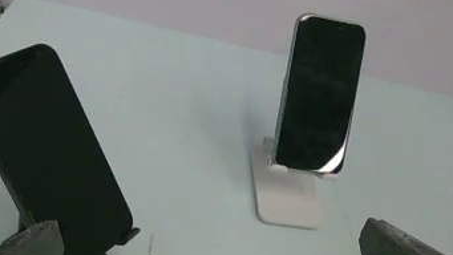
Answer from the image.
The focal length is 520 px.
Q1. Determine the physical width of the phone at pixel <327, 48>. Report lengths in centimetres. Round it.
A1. Best guess: 7 centimetres.

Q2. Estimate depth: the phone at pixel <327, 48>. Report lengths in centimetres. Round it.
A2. Estimated at 49 centimetres.

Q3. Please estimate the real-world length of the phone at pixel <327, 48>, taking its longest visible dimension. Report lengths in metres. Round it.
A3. I make the phone at pixel <327, 48> about 0.14 metres.

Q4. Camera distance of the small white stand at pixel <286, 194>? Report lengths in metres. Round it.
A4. I'd say 0.54 metres.

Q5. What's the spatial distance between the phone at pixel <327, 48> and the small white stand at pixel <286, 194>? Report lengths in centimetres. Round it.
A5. It comes to 15 centimetres.

